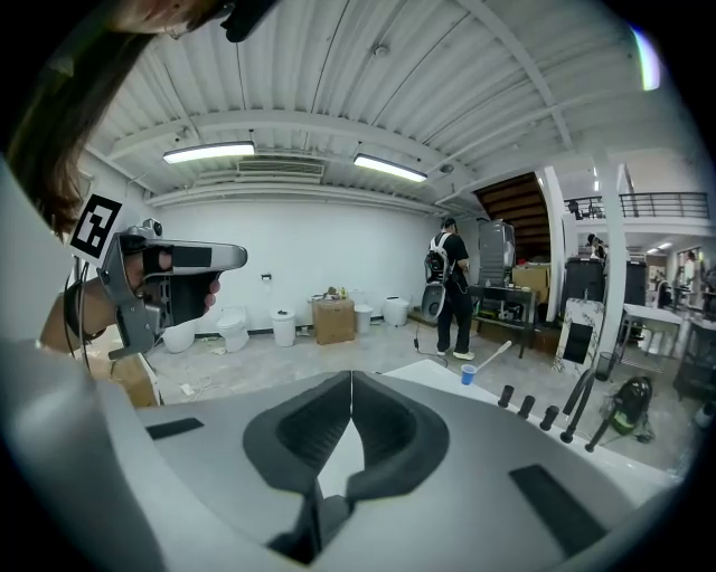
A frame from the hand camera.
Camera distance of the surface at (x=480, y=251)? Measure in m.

2.645 m.

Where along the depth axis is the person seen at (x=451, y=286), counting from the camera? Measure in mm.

1741 mm.

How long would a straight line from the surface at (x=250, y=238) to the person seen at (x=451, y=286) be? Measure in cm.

312.7 cm.

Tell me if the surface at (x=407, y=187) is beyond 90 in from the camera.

Yep.

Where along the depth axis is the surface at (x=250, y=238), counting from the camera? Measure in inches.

101.8 in.

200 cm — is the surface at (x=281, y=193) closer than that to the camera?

Nope.

